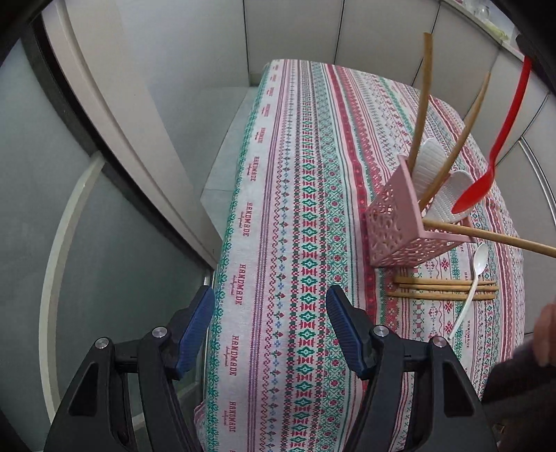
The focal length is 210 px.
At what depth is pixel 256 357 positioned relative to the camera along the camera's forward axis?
17.7cm

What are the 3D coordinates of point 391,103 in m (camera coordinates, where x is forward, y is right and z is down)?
(0.361, 0.272, -0.300)

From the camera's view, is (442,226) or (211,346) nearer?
(442,226)

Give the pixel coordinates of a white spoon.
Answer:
[468, 296]

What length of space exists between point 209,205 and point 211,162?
0.525 feet

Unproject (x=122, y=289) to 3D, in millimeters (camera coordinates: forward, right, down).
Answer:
(185, -161, 59)

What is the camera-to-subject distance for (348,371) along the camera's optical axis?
17.2 cm

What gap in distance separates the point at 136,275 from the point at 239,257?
0.129 metres

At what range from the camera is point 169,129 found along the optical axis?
386 mm

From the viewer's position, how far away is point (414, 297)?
199mm

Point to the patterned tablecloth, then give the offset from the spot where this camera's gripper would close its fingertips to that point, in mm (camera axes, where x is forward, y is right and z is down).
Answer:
(298, 216), offset (106, 30, -56)

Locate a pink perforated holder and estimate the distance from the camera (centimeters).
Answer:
[403,226], 15.1 centimeters

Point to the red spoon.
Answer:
(500,138)

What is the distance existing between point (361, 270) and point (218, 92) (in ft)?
2.227

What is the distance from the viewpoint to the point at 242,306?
7.77 inches

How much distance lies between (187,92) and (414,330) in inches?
24.64

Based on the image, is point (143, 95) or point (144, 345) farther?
point (143, 95)

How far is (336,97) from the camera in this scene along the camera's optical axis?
1.150 ft

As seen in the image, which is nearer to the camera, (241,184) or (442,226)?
(442,226)

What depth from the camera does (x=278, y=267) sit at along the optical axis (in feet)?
0.704

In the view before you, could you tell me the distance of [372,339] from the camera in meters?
0.070
